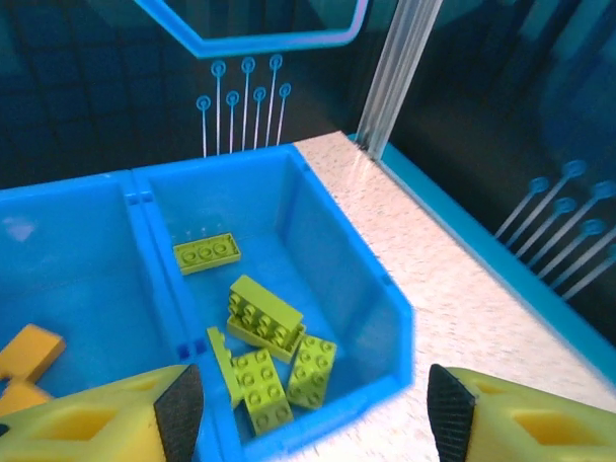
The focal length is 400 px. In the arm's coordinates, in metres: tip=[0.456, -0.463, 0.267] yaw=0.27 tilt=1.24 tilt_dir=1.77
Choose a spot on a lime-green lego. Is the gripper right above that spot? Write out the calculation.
Lime-green lego: at (315, 357)
Spot straight below the gripper: below the picture
Error right in the picture ≈ 0.048 m
Error up in the picture ≈ 0.128 m
Picture right, in the arm's axes = (cos(yaw), sin(yaw)) = (cos(0.27), sin(0.27)) = (0.964, 0.267)
Picture up, in the arm's axes = (-sin(yaw), cos(yaw)) = (-0.267, 0.964)
Move = error right * picture right + error up * picture up = 0.048 * (0.964, 0.267) + 0.128 * (-0.267, 0.964) = (0.012, 0.136) m
Target = tip + move = (0.456, -0.463) + (0.012, 0.136) = (0.468, -0.327) m
Length of the move = sqrt(0.012^2 + 0.136^2) = 0.137 m
Lined up (within 0.02 m)? 0.137 >= 0.02, so no
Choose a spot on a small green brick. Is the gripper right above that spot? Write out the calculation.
Small green brick: at (267, 407)
Spot straight below the gripper: below the picture
Error right in the picture ≈ 0.009 m
Error up in the picture ≈ 0.077 m
Picture right, in the arm's axes = (cos(yaw), sin(yaw)) = (cos(0.27), sin(0.27)) = (0.964, 0.267)
Picture up, in the arm's axes = (-sin(yaw), cos(yaw)) = (-0.267, 0.964)
Move = error right * picture right + error up * picture up = 0.009 * (0.964, 0.267) + 0.077 * (-0.267, 0.964) = (-0.012, 0.077) m
Target = tip + move = (0.456, -0.463) + (-0.012, 0.077) = (0.444, -0.386) m
Length of the move = sqrt((-0.012)^2 + 0.077^2) = 0.078 m
Lined up (within 0.02 m)? 0.078 >= 0.02, so no
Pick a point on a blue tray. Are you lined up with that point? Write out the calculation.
Blue tray: at (302, 248)
Spot straight below the gripper: below the picture
Error right in the picture ≈ 0.028 m
Error up in the picture ≈ 0.234 m
Picture right, in the arm's axes = (cos(yaw), sin(yaw)) = (cos(0.27), sin(0.27)) = (0.964, 0.267)
Picture up, in the arm's axes = (-sin(yaw), cos(yaw)) = (-0.267, 0.964)
Move = error right * picture right + error up * picture up = 0.028 * (0.964, 0.267) + 0.234 * (-0.267, 0.964) = (-0.035, 0.233) m
Target = tip + move = (0.456, -0.463) + (-0.035, 0.233) = (0.421, -0.230) m
Length of the move = sqrt((-0.035)^2 + 0.233^2) = 0.236 m
Lined up (within 0.02 m)? 0.236 >= 0.02, so no
